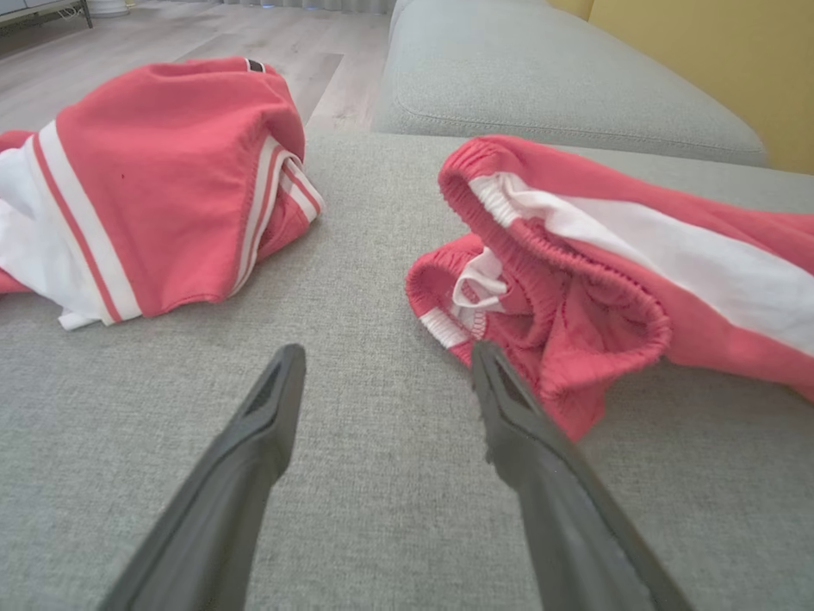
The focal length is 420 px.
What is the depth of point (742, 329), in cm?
13.3
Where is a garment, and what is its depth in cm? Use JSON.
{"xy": [120, 211], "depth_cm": 17.4}
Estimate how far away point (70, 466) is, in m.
0.150
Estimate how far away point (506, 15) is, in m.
0.961
